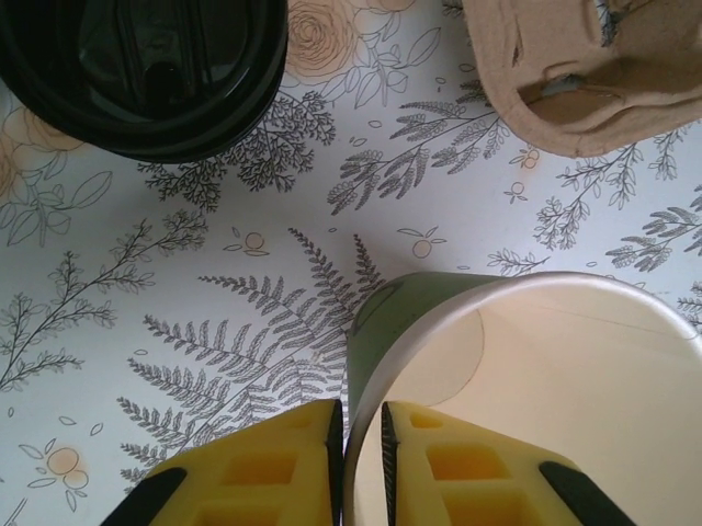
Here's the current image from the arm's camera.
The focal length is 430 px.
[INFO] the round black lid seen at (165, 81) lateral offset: left: 66 mm
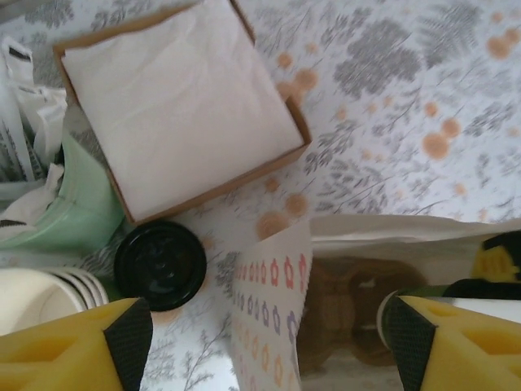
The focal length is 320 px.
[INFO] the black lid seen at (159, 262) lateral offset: left: 111 mm
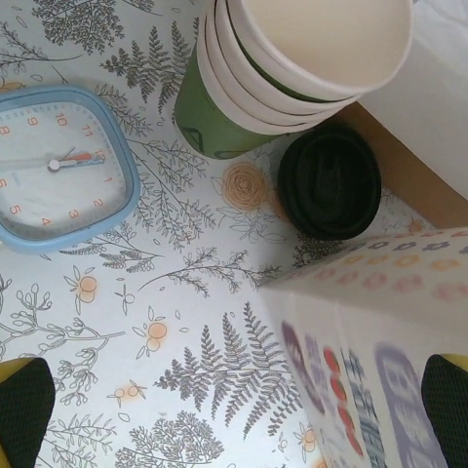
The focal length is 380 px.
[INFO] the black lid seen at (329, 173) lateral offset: right: 78 mm
